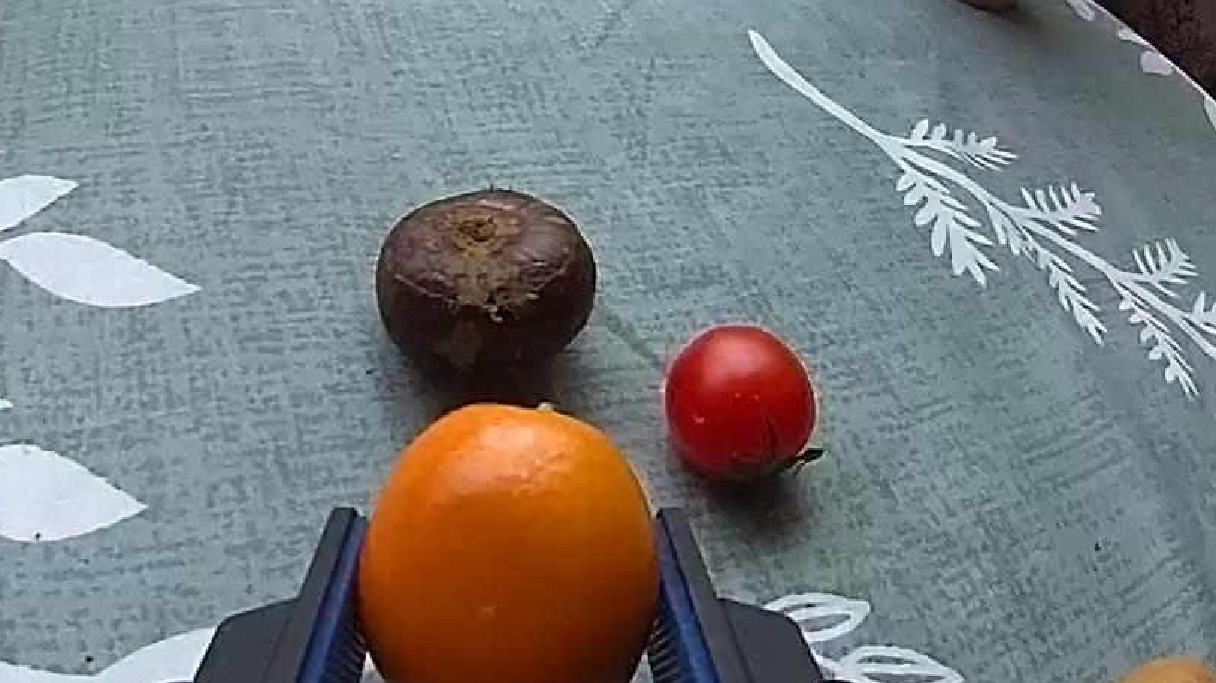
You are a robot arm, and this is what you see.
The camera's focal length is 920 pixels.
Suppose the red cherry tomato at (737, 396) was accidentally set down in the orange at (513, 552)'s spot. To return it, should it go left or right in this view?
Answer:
Right.
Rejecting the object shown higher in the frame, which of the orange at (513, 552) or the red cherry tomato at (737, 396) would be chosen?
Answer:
The orange.
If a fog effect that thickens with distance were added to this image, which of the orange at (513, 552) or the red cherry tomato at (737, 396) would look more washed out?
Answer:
The red cherry tomato.
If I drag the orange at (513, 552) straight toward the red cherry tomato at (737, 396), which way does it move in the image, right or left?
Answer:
Right.
